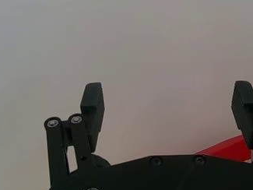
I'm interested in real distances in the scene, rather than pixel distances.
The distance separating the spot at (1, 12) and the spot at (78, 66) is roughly 10.6 centimetres.
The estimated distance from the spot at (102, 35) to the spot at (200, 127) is 24.3 centimetres.
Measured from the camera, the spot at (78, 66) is 39.5 centimetres away.
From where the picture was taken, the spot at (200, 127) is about 52.6 centimetres away.
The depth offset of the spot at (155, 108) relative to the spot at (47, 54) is 9.4 centimetres.
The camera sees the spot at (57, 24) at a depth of 37.3 centimetres.
